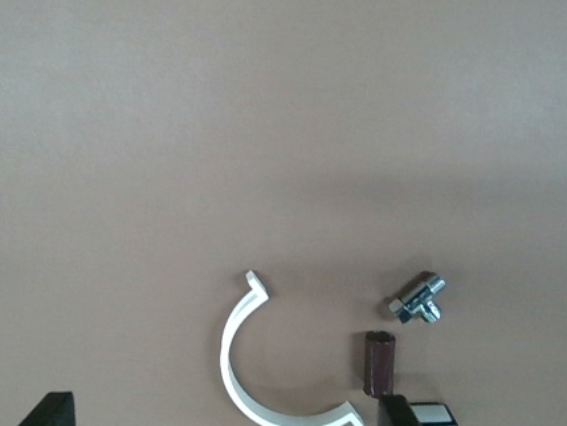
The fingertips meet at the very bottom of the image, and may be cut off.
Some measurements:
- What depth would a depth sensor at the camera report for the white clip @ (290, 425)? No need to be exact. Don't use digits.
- Fifty-two centimetres
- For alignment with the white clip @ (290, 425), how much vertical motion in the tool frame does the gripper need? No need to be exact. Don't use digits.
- Down seventeen centimetres
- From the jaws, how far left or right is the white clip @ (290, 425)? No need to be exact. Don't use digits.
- Right four centimetres
